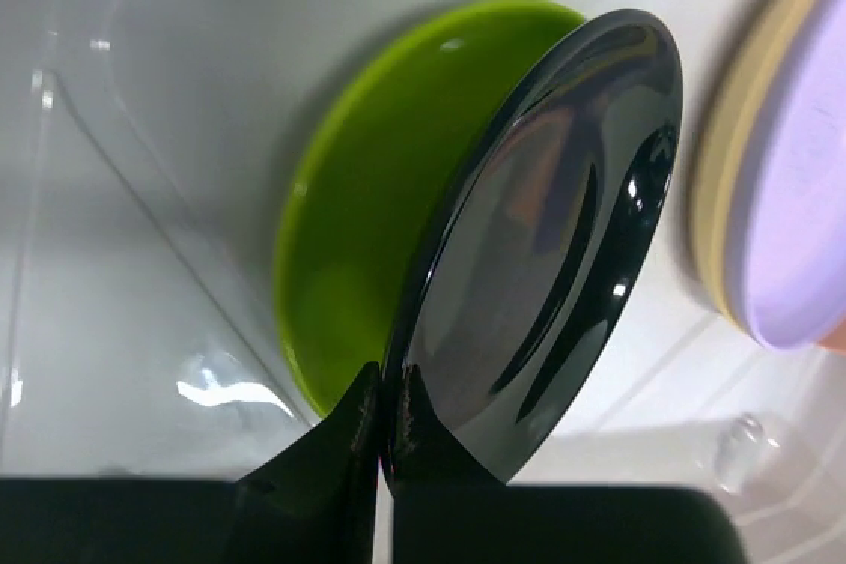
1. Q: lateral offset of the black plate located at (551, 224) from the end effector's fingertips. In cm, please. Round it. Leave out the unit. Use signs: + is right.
5
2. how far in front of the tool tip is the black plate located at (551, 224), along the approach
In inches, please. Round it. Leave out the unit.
2
